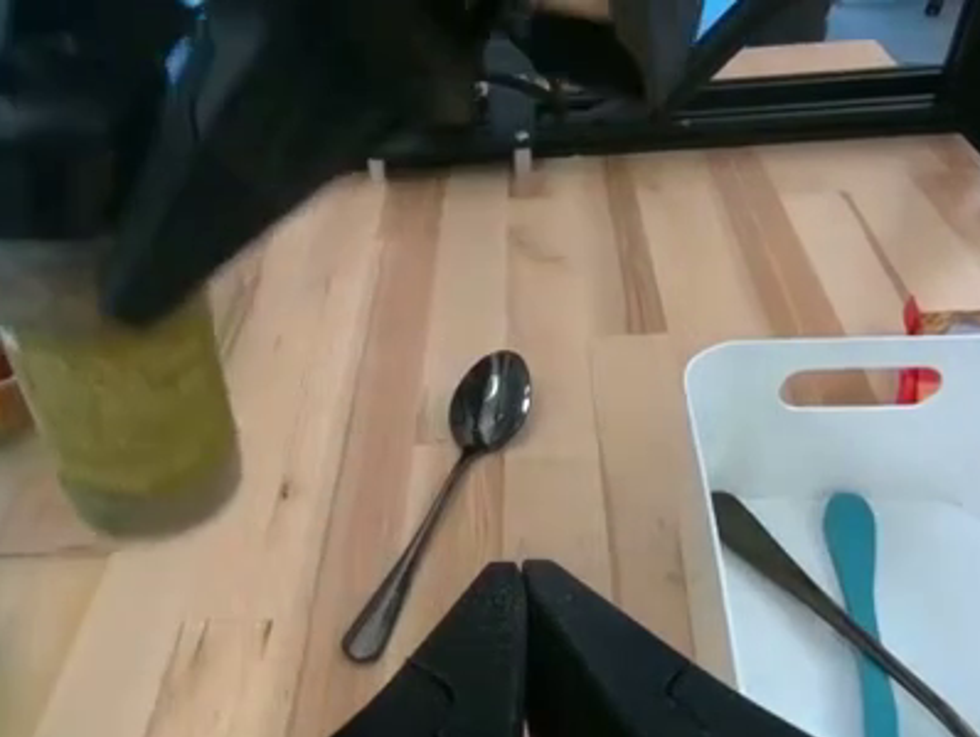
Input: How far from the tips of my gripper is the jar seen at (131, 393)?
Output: 104 millimeters.
